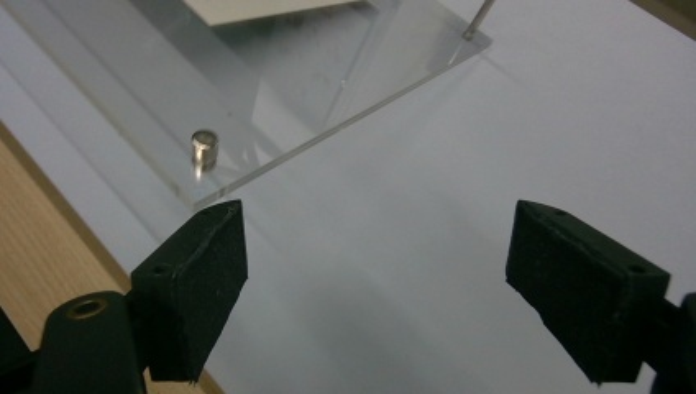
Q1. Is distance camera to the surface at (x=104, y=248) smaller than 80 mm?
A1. No.

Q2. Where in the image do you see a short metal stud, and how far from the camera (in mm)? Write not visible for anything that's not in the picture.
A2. (x=204, y=150), 158 mm

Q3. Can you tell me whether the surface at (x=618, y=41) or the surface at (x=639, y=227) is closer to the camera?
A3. surface at (x=639, y=227)

